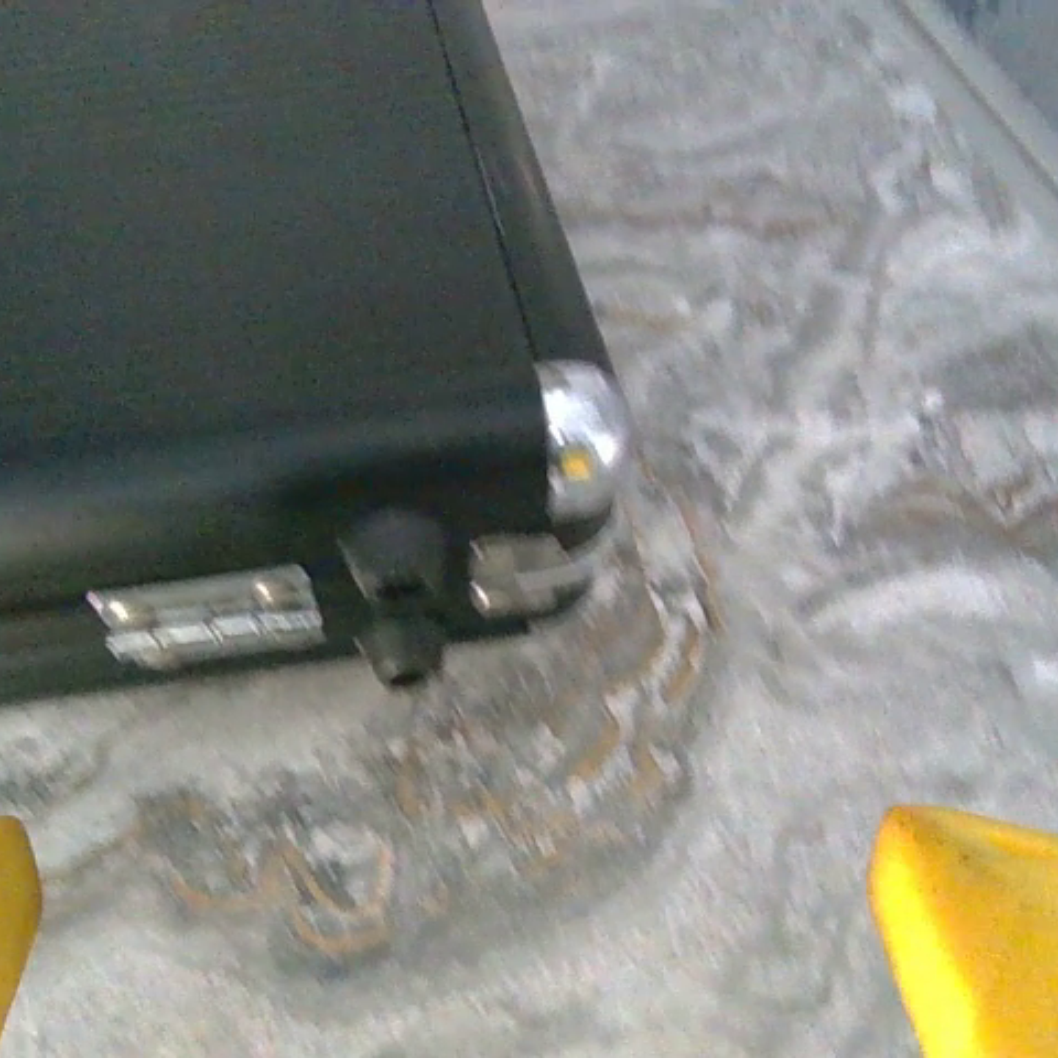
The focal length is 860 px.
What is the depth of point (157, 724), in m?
0.163
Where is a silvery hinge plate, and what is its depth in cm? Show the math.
Position in the image: (206, 613)
Endpoints: (107, 633), (319, 604)
Size in pixels = sqrt((319 - 107)^2 + (633 - 604)^2) = 214 px
True size: about 3.2 cm
Distance from the camera = focal length * true size / size in pixels = 860 * 3.2 / 214 = 12.9 cm
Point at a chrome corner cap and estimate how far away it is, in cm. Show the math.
Position in the image: (583, 419)
Endpoints: (580, 364), (592, 516)
Size in pixels = sqrt((592 - 580)^2 + (516 - 364)^2) = 152 px
True size: about 2.2 cm
Distance from the camera = focal length * true size / size in pixels = 860 * 2.2 / 152 = 12.4 cm
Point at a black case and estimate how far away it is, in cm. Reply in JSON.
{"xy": [113, 265], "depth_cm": 13.3}
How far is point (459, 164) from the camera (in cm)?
14.7
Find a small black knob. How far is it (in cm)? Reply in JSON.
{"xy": [395, 596], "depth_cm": 12.4}
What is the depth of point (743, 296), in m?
0.224
